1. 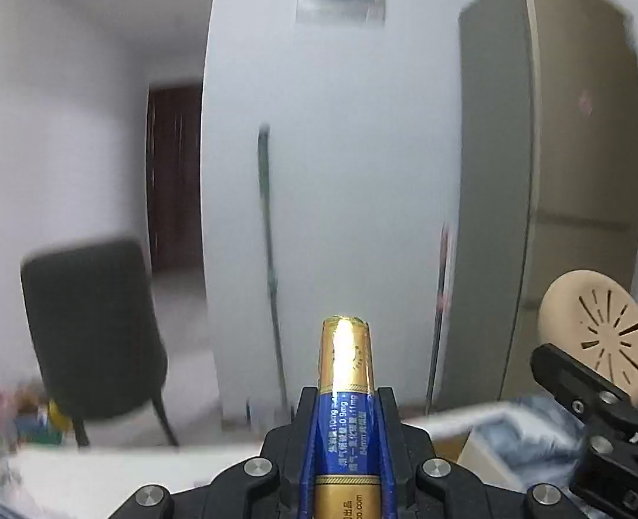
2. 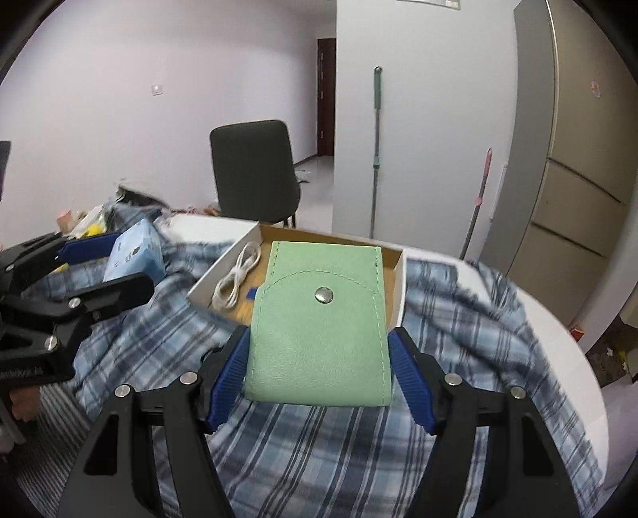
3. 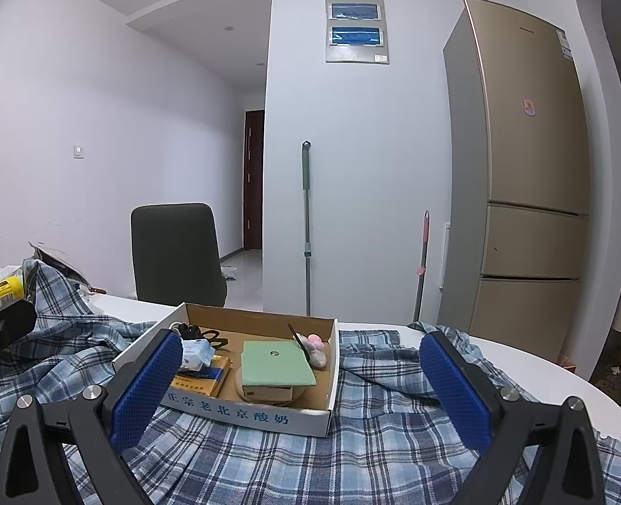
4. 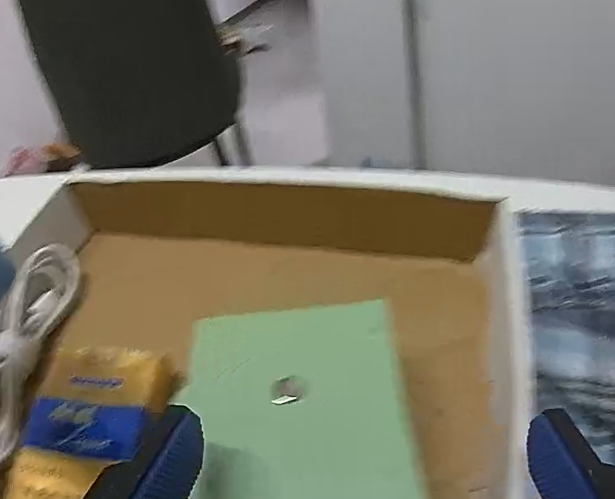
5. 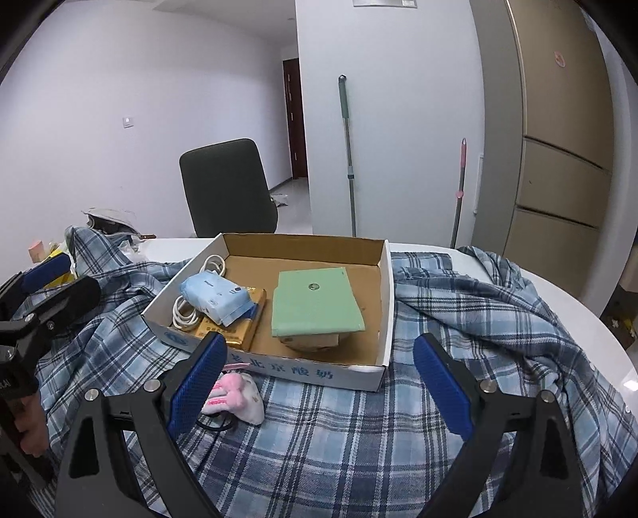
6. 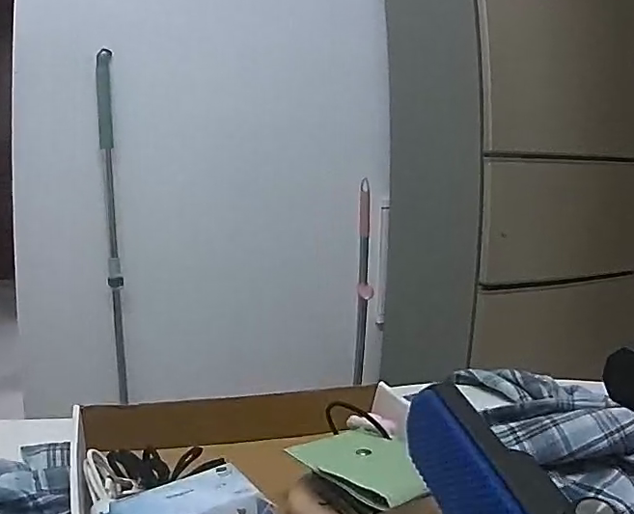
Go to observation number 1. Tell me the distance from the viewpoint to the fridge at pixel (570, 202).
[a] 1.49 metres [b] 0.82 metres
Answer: [b] 0.82 metres
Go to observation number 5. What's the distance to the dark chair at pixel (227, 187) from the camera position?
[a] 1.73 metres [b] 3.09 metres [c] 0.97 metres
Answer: [c] 0.97 metres
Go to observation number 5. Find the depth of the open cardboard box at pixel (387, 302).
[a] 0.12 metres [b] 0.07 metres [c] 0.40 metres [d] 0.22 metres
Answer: [d] 0.22 metres
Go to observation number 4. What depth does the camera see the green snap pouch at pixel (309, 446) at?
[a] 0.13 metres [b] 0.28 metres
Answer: [a] 0.13 metres
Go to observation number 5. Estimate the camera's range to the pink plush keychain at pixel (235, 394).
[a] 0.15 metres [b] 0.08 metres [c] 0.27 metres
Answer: [a] 0.15 metres
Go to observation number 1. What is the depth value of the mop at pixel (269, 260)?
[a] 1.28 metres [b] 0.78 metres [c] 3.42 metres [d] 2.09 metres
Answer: [a] 1.28 metres
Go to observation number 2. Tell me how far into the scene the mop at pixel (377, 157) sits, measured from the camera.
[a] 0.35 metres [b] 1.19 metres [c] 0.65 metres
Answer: [b] 1.19 metres
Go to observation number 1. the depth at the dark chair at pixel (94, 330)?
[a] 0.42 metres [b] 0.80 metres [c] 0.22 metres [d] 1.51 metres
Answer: [b] 0.80 metres
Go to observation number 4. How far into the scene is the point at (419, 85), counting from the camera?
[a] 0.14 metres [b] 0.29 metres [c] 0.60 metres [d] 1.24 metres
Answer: [d] 1.24 metres
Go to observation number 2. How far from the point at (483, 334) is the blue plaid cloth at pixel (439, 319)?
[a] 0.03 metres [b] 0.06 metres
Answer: [b] 0.06 metres
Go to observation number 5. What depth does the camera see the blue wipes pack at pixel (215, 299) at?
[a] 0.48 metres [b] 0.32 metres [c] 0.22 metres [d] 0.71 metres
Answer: [c] 0.22 metres
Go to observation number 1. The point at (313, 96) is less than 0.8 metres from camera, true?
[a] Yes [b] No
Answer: [b] No
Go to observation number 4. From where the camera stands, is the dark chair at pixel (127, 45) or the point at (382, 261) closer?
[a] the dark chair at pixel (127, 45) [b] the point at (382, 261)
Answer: [b] the point at (382, 261)
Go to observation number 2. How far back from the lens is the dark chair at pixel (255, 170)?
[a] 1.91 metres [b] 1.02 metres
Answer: [b] 1.02 metres
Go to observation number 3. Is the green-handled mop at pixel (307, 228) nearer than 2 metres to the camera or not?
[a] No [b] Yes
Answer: [b] Yes
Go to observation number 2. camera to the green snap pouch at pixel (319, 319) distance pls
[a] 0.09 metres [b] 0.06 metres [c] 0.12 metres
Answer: [c] 0.12 metres
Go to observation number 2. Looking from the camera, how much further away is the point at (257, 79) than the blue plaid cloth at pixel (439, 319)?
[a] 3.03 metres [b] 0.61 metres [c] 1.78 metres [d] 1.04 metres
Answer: [c] 1.78 metres
